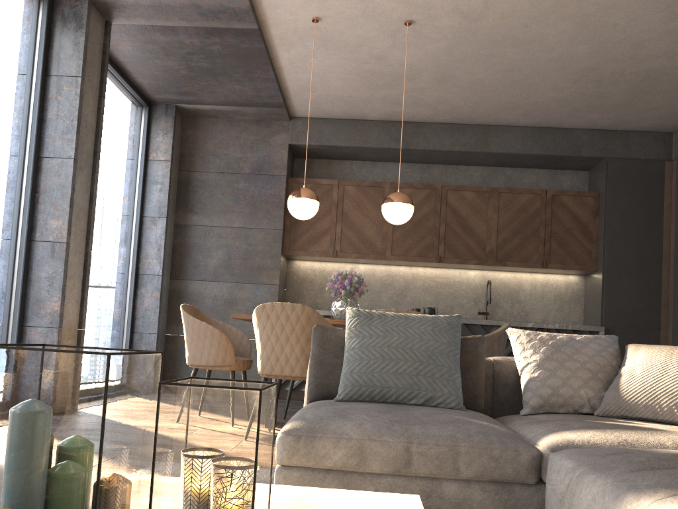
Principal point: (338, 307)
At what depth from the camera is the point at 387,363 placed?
2387 millimetres

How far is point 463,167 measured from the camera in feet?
22.2

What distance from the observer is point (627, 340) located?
19.8ft

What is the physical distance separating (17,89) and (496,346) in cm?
366

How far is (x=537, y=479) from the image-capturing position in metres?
1.83

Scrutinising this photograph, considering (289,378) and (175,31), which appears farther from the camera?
(175,31)

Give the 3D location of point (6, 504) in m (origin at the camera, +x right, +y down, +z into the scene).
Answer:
(-0.42, 0.25, 0.74)

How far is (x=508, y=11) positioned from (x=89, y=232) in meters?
3.48

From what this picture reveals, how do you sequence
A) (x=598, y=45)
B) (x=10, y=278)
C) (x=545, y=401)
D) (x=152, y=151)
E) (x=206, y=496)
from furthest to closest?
1. (x=152, y=151)
2. (x=598, y=45)
3. (x=10, y=278)
4. (x=545, y=401)
5. (x=206, y=496)

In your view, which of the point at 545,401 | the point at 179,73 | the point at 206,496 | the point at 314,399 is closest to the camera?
the point at 206,496

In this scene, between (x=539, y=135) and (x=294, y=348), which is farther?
(x=539, y=135)

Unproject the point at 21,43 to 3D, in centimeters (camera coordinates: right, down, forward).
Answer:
(-214, -179, 395)

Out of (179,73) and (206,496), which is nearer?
(206,496)

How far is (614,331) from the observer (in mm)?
6059

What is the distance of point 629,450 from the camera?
5.36 ft

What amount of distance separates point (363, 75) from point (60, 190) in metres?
2.81

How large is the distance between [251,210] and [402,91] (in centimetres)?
200

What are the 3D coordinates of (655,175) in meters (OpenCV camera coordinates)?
(3.32, -1.39, 6.14)

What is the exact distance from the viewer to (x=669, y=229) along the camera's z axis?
610 cm

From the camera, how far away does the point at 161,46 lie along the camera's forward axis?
16.1ft

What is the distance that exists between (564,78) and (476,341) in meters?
3.61

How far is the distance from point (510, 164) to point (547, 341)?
4.52 metres

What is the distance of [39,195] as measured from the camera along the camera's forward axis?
414 centimetres
